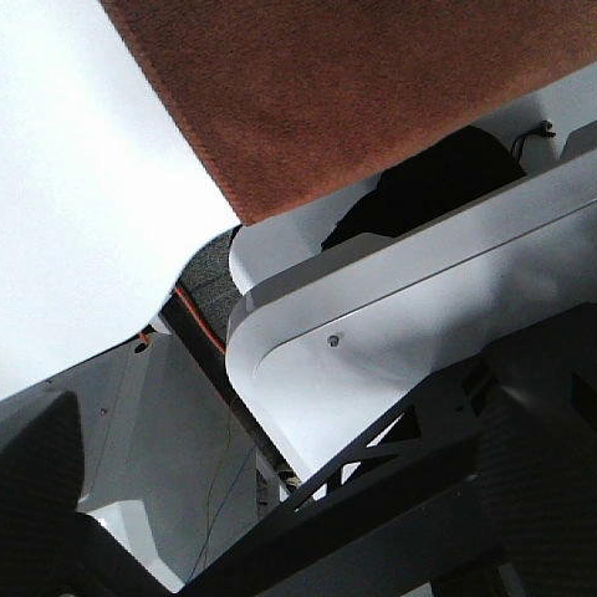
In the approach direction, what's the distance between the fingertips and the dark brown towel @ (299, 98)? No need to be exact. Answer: 12 centimeters
